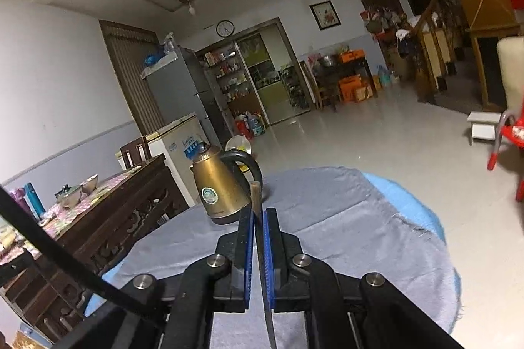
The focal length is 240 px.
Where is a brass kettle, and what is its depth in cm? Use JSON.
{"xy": [222, 183], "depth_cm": 63.1}
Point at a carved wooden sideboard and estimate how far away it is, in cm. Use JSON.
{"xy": [100, 237], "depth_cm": 60.8}
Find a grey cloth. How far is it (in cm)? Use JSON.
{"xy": [344, 223], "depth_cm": 45.2}
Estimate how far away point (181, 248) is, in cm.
60.1
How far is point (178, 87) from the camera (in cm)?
291.8
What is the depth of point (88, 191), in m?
0.912
